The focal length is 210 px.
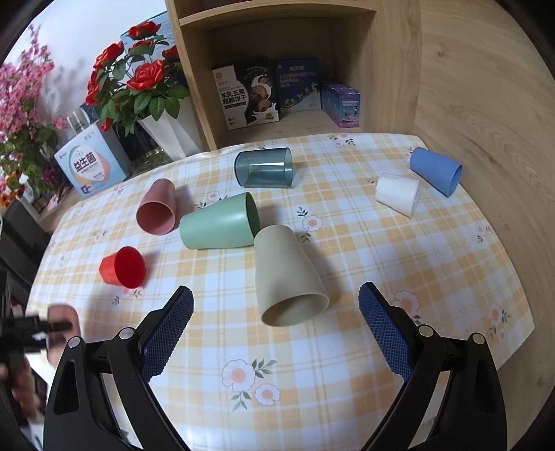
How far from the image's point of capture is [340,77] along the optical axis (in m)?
0.565

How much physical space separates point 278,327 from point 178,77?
1.692 feet

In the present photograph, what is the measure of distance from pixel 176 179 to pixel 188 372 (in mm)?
409

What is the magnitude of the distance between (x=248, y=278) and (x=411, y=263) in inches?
8.91

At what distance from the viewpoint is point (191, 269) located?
0.970 feet

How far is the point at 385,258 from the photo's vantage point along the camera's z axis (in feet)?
0.863

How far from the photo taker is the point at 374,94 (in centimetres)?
41.6

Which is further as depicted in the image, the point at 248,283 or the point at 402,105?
the point at 402,105

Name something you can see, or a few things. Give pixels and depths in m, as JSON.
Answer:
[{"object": "shelf", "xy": [295, 127], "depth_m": 0.601}, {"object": "beige cup", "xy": [288, 278], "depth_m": 0.195}]

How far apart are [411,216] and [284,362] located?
0.275m

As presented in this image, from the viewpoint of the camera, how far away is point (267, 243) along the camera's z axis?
242 millimetres

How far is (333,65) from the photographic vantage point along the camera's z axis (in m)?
0.584

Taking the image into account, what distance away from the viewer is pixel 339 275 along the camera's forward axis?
26.0 cm

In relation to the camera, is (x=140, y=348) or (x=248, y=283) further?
(x=248, y=283)

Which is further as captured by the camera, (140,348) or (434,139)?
(434,139)

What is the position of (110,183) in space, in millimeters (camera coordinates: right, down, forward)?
(-583, -169, 588)

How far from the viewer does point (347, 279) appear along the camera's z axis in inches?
10.05

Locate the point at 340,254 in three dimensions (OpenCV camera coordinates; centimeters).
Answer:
(9.0, 3.2, 28.0)
